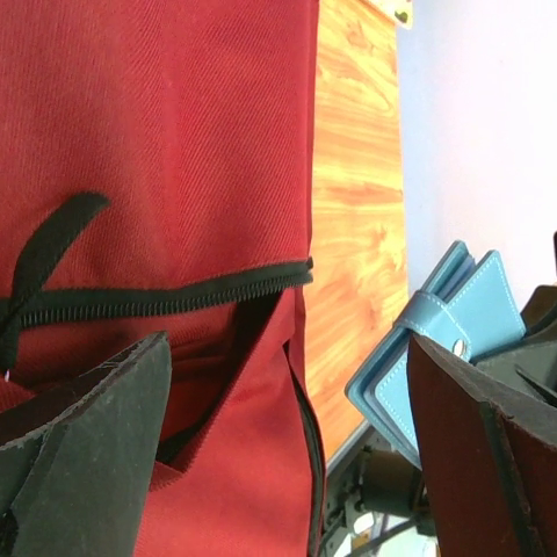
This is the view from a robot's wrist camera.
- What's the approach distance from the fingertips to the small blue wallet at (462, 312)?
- ~70 millimeters.
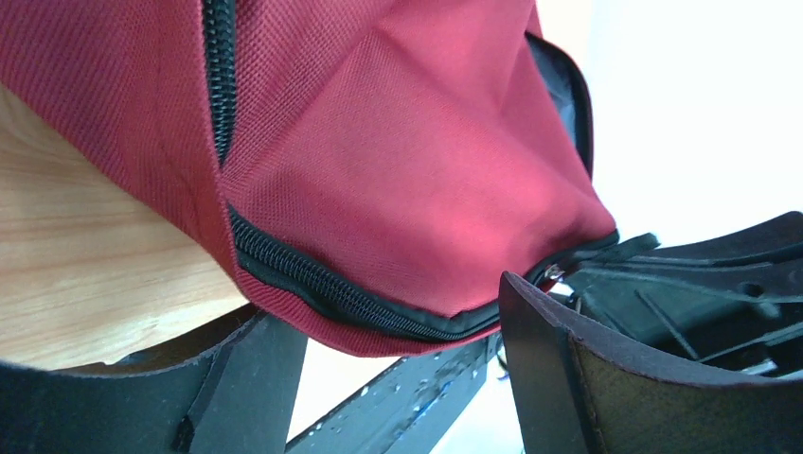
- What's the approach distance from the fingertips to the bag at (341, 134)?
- ~33 millimeters.
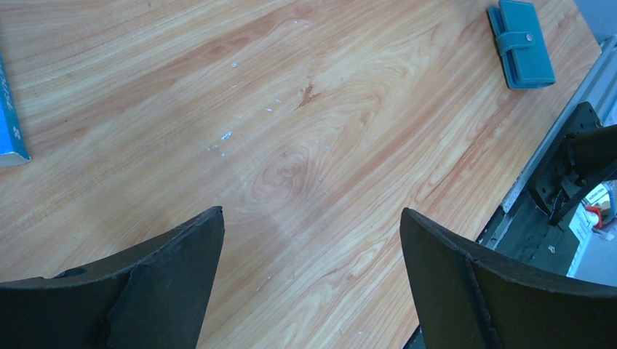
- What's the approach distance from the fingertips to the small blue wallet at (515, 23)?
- ~294 millimeters.
